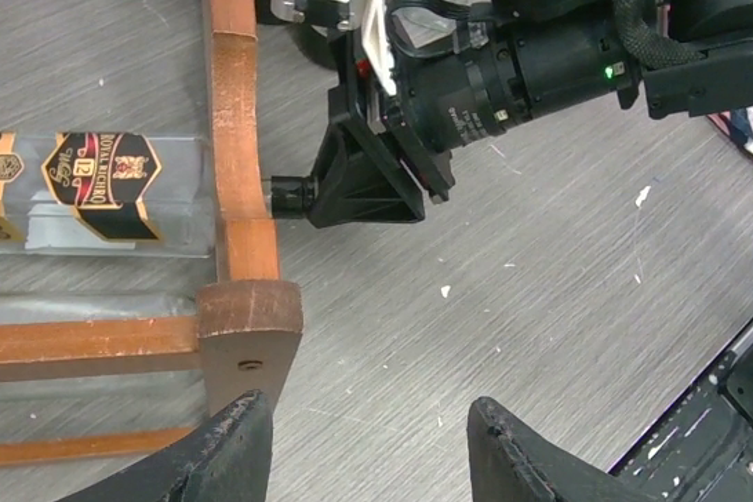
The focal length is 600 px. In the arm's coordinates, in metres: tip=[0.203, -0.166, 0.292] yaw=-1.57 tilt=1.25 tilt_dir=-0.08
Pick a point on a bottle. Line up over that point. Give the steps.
Bottle: at (8, 193)
Where the gripper would land: (282, 500)
Gap right in the picture ≈ -0.172 m
Gap up in the picture ≈ 0.158 m
Picture right, in the arm's axes = (cos(yaw), sin(yaw)) = (cos(-1.57), sin(-1.57)) = (0.001, -1.000)
Picture up, in the arm's axes = (-sin(yaw), cos(yaw)) = (1.000, 0.001)
Move = gap right × picture right + gap up × picture up = -0.172 × (0.001, -1.000) + 0.158 × (1.000, 0.001) = (0.158, 0.172) m
Goal = tip + move = (0.203, -0.166) + (0.158, 0.172) = (0.361, 0.006) m
Length of the move = √(0.158² + 0.172²) = 0.234 m
Already lined up (within 0.02 m)? 0.234 ≥ 0.02, so no
